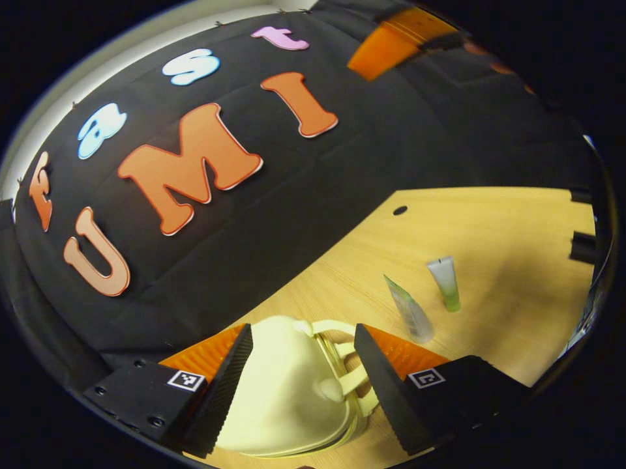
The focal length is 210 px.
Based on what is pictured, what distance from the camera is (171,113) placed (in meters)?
0.37

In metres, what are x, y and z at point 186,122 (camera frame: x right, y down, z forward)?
(-0.335, -0.346, 0.401)

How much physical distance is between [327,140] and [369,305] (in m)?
0.54

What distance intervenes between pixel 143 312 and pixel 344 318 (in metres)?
0.60

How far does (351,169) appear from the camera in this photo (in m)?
0.63

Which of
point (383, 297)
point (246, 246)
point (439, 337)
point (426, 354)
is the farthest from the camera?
point (246, 246)

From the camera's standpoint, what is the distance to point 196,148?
1.418 ft

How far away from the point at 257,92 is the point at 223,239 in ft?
1.67

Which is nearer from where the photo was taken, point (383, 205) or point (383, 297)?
point (383, 297)

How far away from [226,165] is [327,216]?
0.34m

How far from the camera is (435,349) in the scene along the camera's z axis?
205 mm

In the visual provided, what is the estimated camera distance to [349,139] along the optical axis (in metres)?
0.60

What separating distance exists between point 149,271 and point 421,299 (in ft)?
2.17

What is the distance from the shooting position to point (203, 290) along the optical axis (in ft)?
1.71

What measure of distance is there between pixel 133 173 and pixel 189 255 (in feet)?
1.02

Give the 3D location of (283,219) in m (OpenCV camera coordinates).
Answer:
(-0.083, -0.050, 0.587)

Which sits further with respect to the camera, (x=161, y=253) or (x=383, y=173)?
(x=383, y=173)

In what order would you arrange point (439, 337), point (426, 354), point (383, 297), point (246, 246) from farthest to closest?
1. point (246, 246)
2. point (383, 297)
3. point (439, 337)
4. point (426, 354)

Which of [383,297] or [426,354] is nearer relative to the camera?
[426,354]

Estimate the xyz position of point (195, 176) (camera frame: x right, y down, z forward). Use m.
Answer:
(-0.300, -0.172, 0.449)

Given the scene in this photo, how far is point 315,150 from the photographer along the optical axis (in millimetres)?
575

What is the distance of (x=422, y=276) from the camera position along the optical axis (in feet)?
1.12

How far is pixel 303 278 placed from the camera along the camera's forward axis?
1.949 ft
